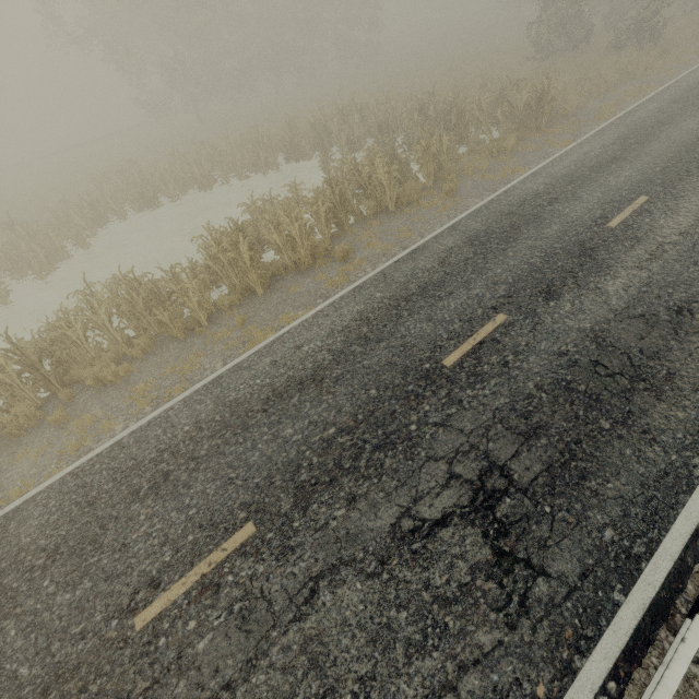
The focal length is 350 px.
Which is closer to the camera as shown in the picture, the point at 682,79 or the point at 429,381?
the point at 429,381

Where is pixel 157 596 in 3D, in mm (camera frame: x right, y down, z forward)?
(-2537, 3274, 4625)

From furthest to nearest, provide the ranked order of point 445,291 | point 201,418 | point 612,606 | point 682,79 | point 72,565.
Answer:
point 682,79 > point 445,291 > point 201,418 > point 72,565 > point 612,606

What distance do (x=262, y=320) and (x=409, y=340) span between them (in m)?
4.06

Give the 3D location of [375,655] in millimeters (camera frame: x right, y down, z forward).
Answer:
(279, 3326, 3795)

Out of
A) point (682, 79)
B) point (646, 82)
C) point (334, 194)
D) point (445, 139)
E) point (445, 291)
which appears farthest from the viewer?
point (646, 82)

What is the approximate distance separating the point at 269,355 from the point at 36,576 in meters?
5.04

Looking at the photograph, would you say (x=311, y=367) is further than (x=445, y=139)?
No

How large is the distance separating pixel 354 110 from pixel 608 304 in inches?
688

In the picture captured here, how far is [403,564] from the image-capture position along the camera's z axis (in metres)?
4.33

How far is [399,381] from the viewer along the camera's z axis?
6.35m

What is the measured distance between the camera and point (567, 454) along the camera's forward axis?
4871mm

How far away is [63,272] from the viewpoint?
1625cm

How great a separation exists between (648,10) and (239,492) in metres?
30.6

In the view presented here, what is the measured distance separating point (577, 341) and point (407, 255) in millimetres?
4829

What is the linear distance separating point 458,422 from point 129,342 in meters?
9.04

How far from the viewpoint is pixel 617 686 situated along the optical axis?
338cm

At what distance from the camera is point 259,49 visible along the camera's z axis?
31.8 meters

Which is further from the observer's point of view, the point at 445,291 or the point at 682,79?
the point at 682,79

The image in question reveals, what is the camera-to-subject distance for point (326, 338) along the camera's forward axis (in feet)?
25.4

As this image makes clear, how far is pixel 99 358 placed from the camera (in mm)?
9359

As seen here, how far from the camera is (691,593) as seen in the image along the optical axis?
3.77 metres
